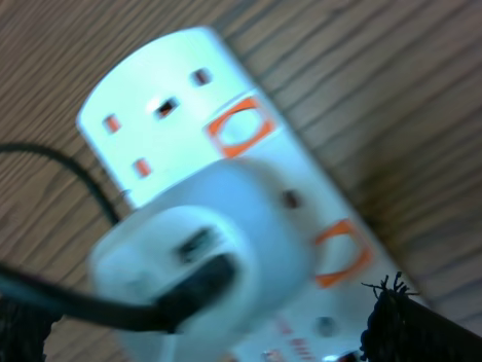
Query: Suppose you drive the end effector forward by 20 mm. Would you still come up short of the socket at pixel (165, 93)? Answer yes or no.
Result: Yes
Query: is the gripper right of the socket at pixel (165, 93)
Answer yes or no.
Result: Yes
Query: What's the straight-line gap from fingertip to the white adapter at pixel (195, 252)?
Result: ~1.8 cm
